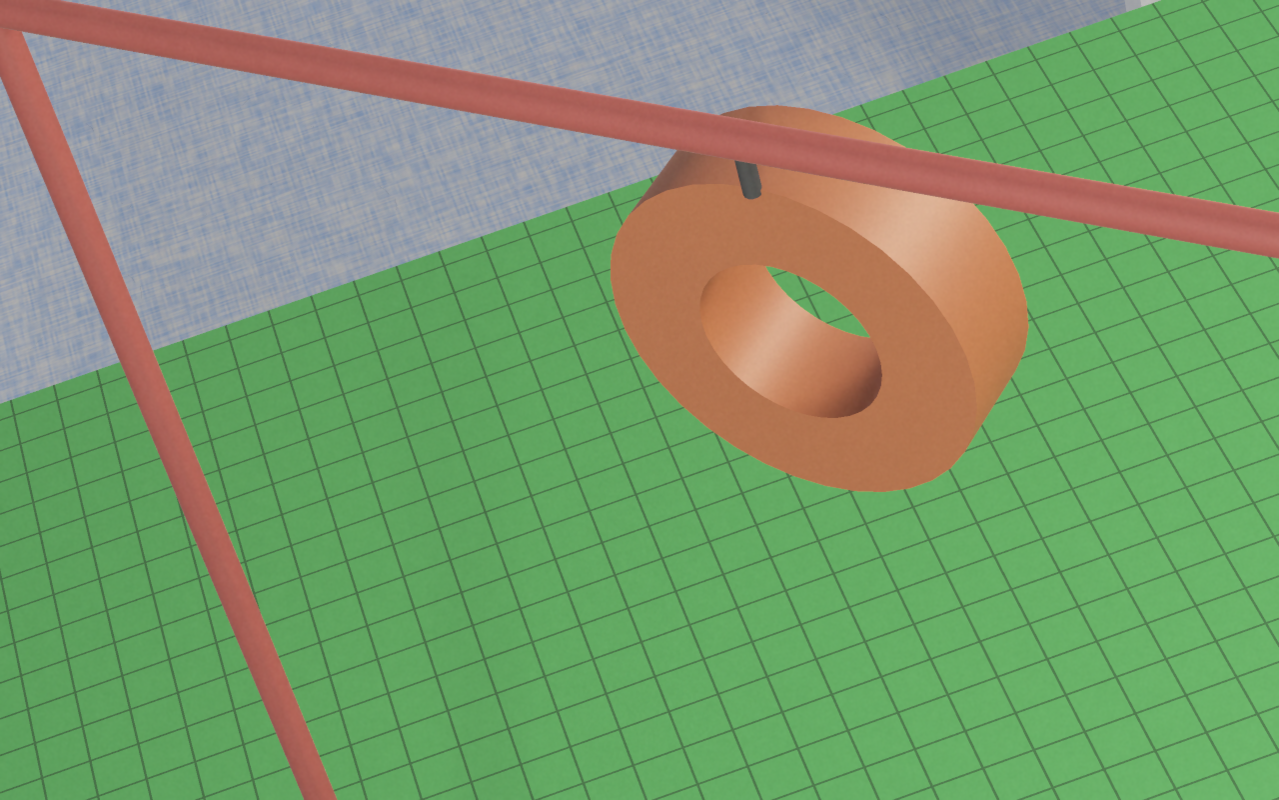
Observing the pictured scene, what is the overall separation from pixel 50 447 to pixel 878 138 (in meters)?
0.684

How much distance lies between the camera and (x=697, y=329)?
1.919 feet

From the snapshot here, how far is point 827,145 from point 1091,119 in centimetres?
68.6

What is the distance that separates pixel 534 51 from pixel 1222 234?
2.243 m

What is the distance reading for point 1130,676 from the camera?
1.033 m

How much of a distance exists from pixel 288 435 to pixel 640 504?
129mm

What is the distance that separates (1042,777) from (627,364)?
0.747ft

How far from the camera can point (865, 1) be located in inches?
105.98

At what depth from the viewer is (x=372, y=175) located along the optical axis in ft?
8.749

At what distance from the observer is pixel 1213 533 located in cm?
106.6

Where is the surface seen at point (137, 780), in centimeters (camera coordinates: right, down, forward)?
(-14.8, 11.2, 108.5)

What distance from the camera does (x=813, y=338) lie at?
0.597m

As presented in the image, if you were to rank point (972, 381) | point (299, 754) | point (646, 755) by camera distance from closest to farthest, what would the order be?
1. point (972, 381)
2. point (299, 754)
3. point (646, 755)

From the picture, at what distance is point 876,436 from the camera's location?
0.581 meters

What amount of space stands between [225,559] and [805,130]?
0.664 ft

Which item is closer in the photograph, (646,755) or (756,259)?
(756,259)

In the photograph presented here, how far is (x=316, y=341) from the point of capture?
1.213 m

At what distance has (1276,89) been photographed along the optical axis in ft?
3.944

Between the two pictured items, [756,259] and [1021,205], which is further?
[756,259]

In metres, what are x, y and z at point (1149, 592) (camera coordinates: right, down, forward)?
(0.146, 0.055, 1.054)

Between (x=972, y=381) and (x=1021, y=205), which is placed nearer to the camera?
(x=1021, y=205)

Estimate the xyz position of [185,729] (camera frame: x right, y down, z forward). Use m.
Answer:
(-0.135, 0.098, 1.096)

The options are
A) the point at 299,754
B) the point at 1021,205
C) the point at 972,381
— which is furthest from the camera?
the point at 299,754
